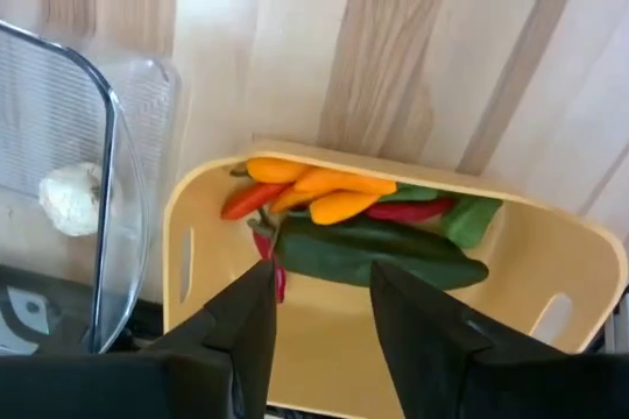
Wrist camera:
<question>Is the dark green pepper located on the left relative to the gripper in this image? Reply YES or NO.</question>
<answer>NO.</answer>
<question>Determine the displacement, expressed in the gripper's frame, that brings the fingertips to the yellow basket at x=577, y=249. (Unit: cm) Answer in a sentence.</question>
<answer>You'd move 12.6 cm right, 2.1 cm down and 6.4 cm forward.</answer>
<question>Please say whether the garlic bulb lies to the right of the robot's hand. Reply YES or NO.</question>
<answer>NO.</answer>
